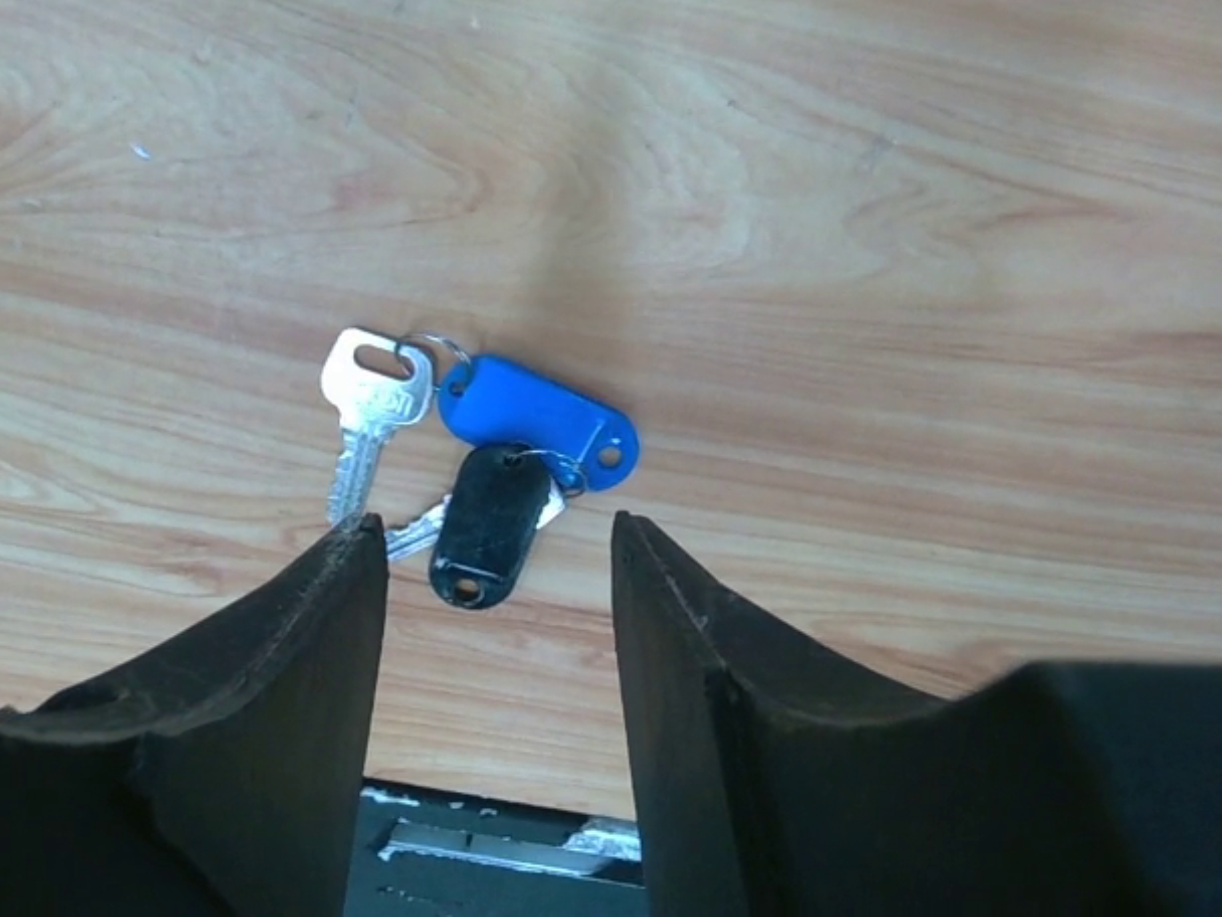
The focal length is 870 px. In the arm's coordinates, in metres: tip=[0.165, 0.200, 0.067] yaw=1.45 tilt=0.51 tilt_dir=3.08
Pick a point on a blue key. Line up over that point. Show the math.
Blue key: at (511, 409)
Going straight down, the gripper lands at: (484, 425)
Error right in the image ≈ 0.007 m
Error up in the image ≈ 0.004 m
Image right, in the arm's axes = (cos(yaw), sin(yaw)) = (cos(1.45), sin(1.45)) = (0.121, 0.993)
Image up, in the arm's axes = (-sin(yaw), cos(yaw)) = (-0.993, 0.121)
Move = error right * image right + error up * image up = 0.007 * (0.121, 0.993) + 0.004 * (-0.993, 0.121) = (-0.003, 0.007) m
Goal = tip + move = (0.165, 0.200) + (-0.003, 0.007) = (0.162, 0.207) m
Length of the move = sqrt((-0.003)^2 + 0.007^2) = 0.008 m
Already lined up (within 0.02 m)? 0.008 < 0.02, so yes
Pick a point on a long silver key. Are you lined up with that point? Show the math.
Long silver key: at (380, 403)
Going straight down, the gripper lands at: (484, 425)
Error right in the image ≈ -0.024 m
Error up in the image ≈ 0.005 m
Image right, in the arm's axes = (cos(yaw), sin(yaw)) = (cos(1.45), sin(1.45)) = (0.121, 0.993)
Image up, in the arm's axes = (-sin(yaw), cos(yaw)) = (-0.993, 0.121)
Move = error right * image right + error up * image up = -0.024 * (0.121, 0.993) + 0.005 * (-0.993, 0.121) = (-0.008, -0.023) m
Goal = tip + move = (0.165, 0.200) + (-0.008, -0.023) = (0.157, 0.177) m
Length of the move = sqrt((-0.008)^2 + (-0.023)^2) = 0.024 m
Lined up (within 0.02 m)? 0.024 >= 0.02, so no
